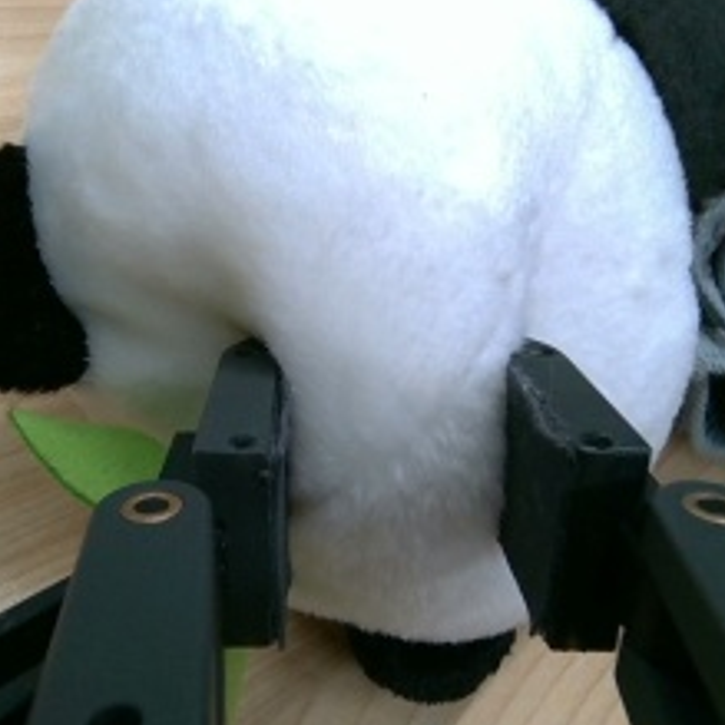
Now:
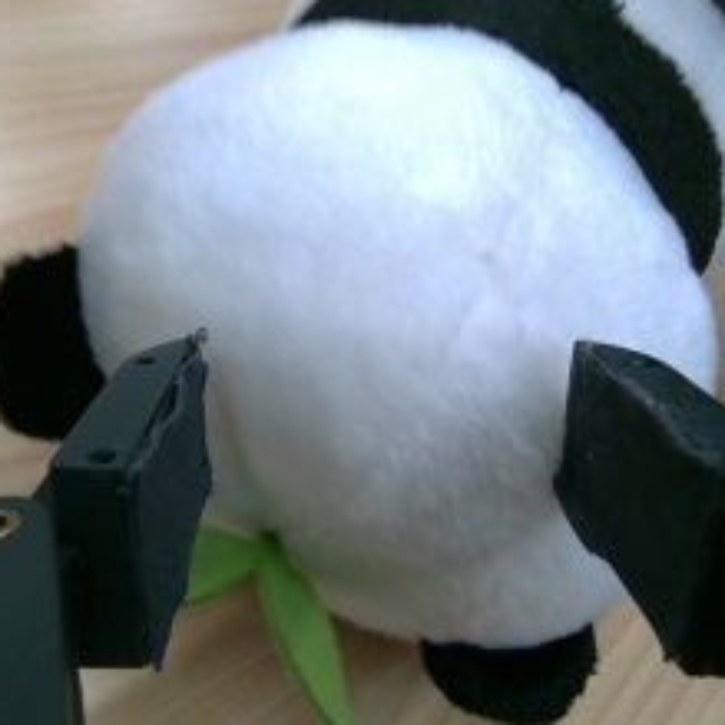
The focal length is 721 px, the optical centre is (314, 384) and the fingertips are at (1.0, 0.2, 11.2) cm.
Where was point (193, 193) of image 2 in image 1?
[179, 129]
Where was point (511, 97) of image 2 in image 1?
[561, 50]
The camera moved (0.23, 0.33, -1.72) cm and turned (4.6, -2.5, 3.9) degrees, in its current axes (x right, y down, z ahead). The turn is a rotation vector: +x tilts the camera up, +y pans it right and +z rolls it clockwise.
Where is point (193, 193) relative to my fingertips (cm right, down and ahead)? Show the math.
Match in image 1: (179, 129)
Lens distortion: small
With the camera's turn undone = (179, 129) rotated by (-4.6, 2.5, -3.9) degrees = (200, 202)
Disparity in y = 202 - 193 = 9 px, too small to triangulate
Depth: about 13.3 cm
Right of the camera = (x - centre x) * depth / focal length = (193 - 314) * 13.3 / 721 = -2.2 cm
Down from the camera = (y - centre y) * depth / focal length = (193 - 384) * 13.3 / 721 = -3.5 cm
Offset = (right, down, depth) - fingertips = (-2.2, -3.5, 13.3) - (1.0, 0.2, 11.2) = (-3.2, -3.7, 2.1) cm
Between the fingers? no
